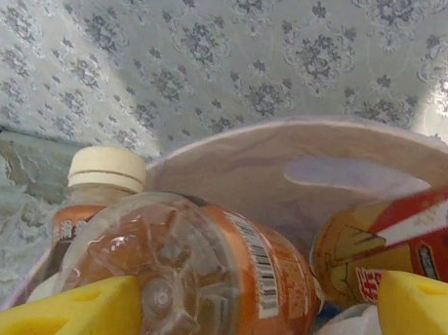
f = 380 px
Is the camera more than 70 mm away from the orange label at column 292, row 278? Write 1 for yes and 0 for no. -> 1
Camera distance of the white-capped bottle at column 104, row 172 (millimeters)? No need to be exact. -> 159
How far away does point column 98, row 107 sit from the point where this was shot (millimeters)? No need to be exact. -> 536
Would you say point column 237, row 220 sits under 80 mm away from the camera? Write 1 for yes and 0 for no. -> 0
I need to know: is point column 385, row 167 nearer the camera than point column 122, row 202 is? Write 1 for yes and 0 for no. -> 0
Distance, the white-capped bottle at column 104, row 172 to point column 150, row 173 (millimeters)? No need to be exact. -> 38
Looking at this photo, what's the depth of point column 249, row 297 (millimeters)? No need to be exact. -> 104
